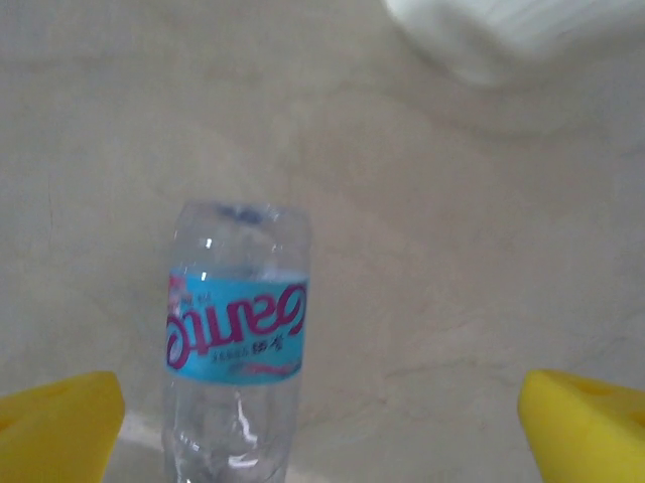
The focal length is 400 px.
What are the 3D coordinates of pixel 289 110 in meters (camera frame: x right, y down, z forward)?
(-0.018, -0.087, 0.258)

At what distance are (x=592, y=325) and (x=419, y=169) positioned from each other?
208 millimetres

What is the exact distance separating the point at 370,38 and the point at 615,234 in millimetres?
272

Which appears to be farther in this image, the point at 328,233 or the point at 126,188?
the point at 328,233

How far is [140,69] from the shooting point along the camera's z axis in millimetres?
231

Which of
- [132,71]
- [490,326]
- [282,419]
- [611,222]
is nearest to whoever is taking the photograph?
[282,419]

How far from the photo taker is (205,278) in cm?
17.7

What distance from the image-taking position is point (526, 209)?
1.034ft

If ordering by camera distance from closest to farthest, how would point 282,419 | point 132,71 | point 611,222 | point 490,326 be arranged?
point 282,419, point 132,71, point 490,326, point 611,222

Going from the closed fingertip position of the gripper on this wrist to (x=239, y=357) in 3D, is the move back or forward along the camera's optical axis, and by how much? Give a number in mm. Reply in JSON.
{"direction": "forward", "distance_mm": 83}

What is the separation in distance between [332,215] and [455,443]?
0.192 metres

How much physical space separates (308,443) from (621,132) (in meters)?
0.372

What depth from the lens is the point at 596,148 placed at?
0.340m

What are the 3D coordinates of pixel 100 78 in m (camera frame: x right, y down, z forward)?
(-0.124, -0.094, 0.224)

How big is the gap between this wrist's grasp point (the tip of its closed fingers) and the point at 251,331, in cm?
8.9

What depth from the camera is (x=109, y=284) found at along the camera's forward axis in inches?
8.81

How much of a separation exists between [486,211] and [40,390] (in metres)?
0.296

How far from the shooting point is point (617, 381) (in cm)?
34.2

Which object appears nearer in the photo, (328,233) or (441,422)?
(328,233)

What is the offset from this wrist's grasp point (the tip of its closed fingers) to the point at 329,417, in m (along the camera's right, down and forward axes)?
(0.007, 0.081, 0.169)

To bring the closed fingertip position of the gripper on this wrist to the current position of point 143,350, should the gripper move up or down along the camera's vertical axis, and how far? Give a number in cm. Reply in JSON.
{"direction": "down", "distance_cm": 2.8}

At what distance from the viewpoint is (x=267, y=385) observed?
0.185 meters

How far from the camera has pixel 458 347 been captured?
29.3 cm

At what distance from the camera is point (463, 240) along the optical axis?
29.6cm

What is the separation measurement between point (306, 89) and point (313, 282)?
0.420ft

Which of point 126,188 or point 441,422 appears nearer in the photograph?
point 126,188

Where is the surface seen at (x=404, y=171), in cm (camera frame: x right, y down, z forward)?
(6.3, -5.1, 28.2)
